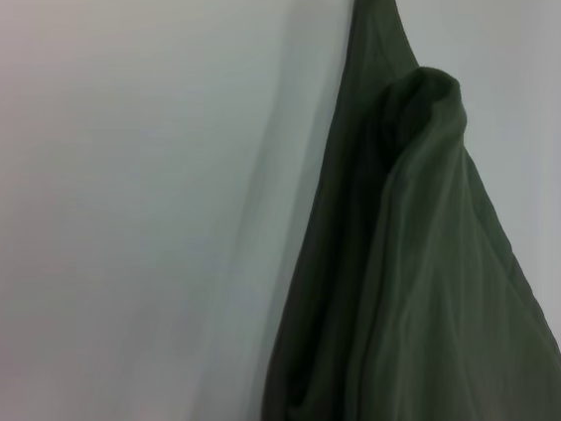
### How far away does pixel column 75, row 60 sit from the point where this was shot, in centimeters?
about 13.0 cm

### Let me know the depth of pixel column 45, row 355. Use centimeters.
about 11.9 cm

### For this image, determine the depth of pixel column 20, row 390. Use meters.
about 0.114 m

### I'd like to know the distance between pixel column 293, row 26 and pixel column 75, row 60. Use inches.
about 3.7 in

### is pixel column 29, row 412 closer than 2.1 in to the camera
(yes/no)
no

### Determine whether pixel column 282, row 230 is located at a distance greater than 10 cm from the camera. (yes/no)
yes

